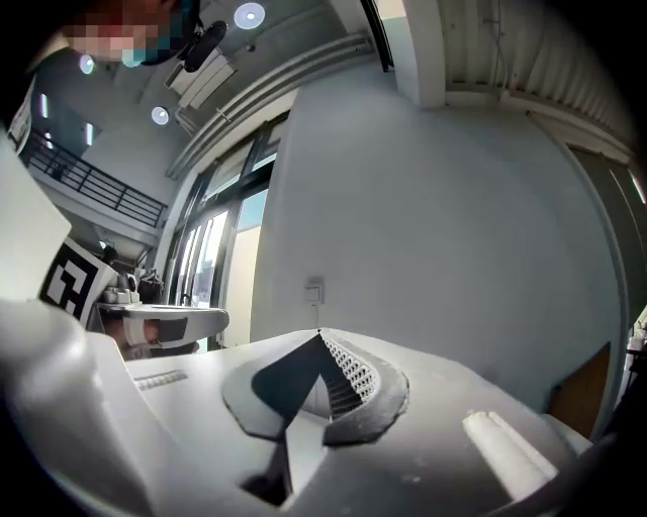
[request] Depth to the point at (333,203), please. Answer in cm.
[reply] It's about 75.5 cm away.
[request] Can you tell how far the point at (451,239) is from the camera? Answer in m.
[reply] Roughly 0.483 m from the viewpoint.
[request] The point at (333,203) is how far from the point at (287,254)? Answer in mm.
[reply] About 354 mm, straight-line.
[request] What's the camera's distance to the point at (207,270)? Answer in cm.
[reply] That's 157.4 cm.
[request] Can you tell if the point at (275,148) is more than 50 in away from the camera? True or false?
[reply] true
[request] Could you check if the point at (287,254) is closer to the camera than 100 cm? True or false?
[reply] true
